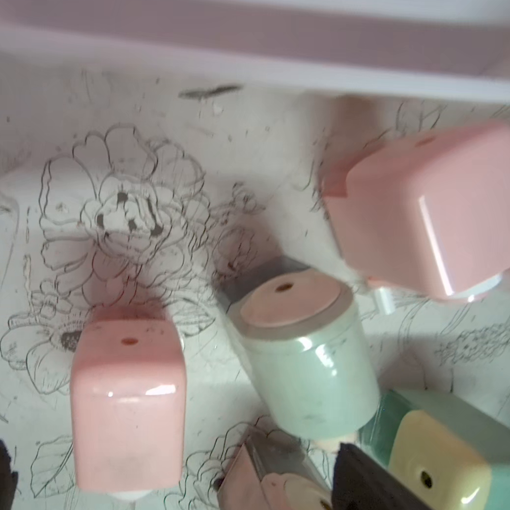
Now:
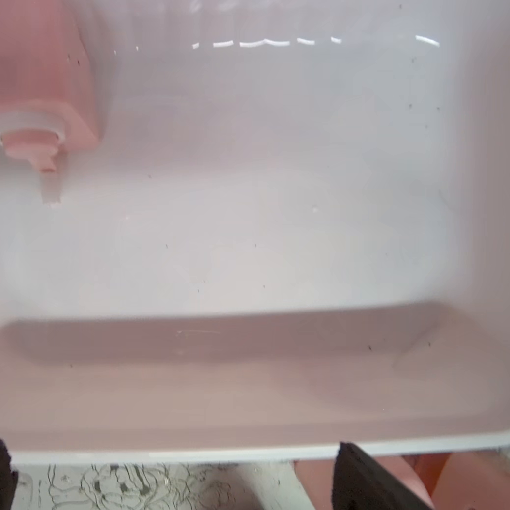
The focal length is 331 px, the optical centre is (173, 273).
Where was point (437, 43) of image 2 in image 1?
out of view
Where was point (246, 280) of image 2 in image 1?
out of view
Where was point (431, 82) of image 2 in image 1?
out of view
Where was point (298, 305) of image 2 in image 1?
[361, 6]
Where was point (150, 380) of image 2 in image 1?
[177, 79]
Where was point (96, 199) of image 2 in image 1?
out of view
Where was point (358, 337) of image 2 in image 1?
[418, 60]
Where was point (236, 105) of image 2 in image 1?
out of view
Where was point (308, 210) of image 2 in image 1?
out of view
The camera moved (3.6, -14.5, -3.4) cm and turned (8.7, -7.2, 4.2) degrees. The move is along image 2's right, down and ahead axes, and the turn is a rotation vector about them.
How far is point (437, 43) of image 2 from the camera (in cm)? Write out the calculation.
Match in image 1: out of view, so can't triangulate
Estimated depth ≈ 20.3 cm
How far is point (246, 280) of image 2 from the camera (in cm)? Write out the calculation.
Match in image 1: out of view, so can't triangulate
Estimated depth ≈ 22.9 cm
